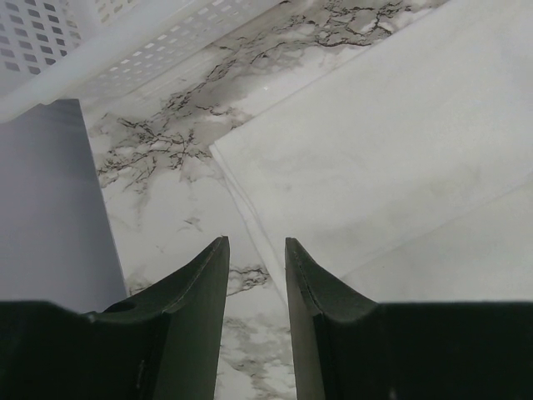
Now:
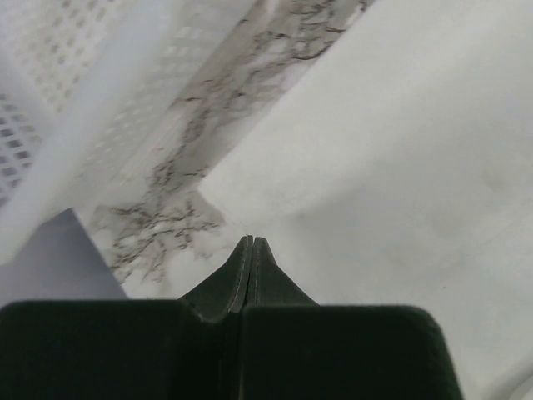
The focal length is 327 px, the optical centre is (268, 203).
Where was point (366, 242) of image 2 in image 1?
[325, 198]
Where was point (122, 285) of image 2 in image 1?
[103, 190]
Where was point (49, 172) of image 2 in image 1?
[121, 36]
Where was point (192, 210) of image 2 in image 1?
[192, 138]
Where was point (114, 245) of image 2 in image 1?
[109, 151]
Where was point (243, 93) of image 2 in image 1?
[267, 56]
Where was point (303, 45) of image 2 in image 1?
[326, 34]
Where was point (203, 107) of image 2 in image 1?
[232, 57]
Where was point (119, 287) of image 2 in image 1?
[99, 191]
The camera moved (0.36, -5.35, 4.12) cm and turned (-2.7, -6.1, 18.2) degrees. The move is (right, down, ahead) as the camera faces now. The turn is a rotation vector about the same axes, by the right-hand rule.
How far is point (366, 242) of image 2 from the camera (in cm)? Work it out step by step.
Same point in image 1: (325, 198)
Lens distortion: small
Corrected for the turn = (325, 198) rotated by (2.7, 6.1, -18.2) degrees = (354, 159)
Disparity in y = 159 − 242 = -83 px
Pixels from centre = 159 − 203 = -44 px
Depth = (focal length × move down − pixels from centre × move ahead) / disparity = (327 × (-5.35) − (-44) × 4.12) / (-83) = (-1749.45 − (-181.28)) / (-83) = -1568.17 / (-83) = 18.9 cm
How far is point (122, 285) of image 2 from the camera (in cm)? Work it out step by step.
Same point in image 1: (103, 190)
Lens distortion: small
Corrected for the turn = (103, 190) rotated by (2.7, 6.1, -18.2) degrees = (146, 220)
Disparity in y = 220 − 285 = -65 px
Pixels from centre = 220 − 203 = 17 px
Depth = (focal length × move down − pixels from centre × move ahead) / disparity = (327 × (-5.35) − 17 × 4.12) / (-65) = (-1749.45 − 70.04) / (-65) = -1819.49 / (-65) = 28.0 cm
